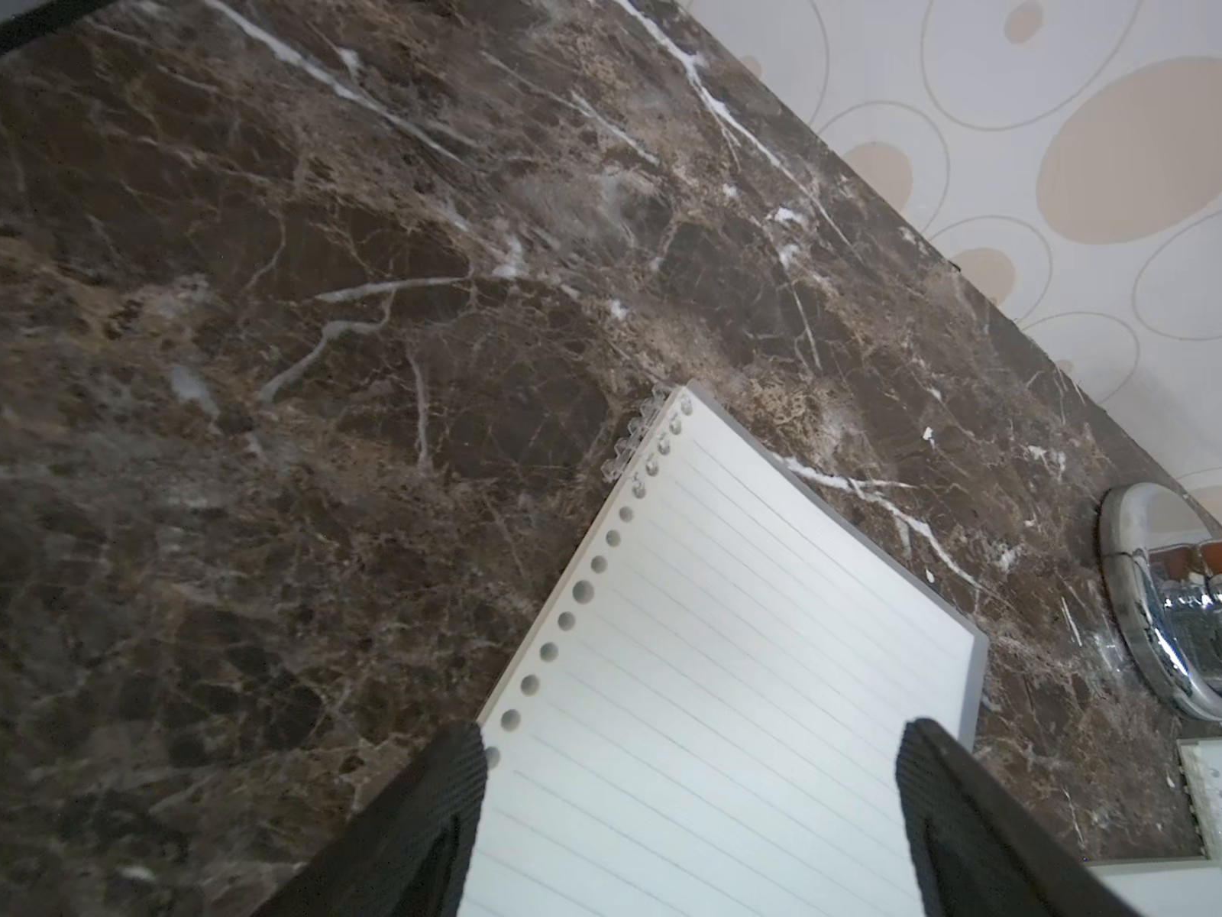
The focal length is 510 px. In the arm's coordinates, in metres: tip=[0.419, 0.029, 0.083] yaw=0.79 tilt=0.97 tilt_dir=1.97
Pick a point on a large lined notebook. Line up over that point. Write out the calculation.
Large lined notebook: pixel (736, 651)
Where the gripper would land: (573, 726)
Gap right in the picture ≈ 0.059 m
Gap up in the picture ≈ 0.021 m
Picture right, in the arm's axes = (cos(yaw), sin(yaw)) = (cos(0.79), sin(0.79)) = (0.704, 0.710)
Picture up, in the arm's axes = (-sin(yaw), cos(yaw)) = (-0.710, 0.704)
Move = gap right · picture right + gap up · picture up = 0.059 · (0.704, 0.710) + 0.021 · (-0.710, 0.704) = (0.027, 0.057) m
New position = tip + move = (0.419, 0.029) + (0.027, 0.057) = (0.446, 0.086) m
Length of the move = √(0.027² + 0.057²) = 0.063 m
Lined up already (within 0.02 m)? 0.063 ≥ 0.02, so no
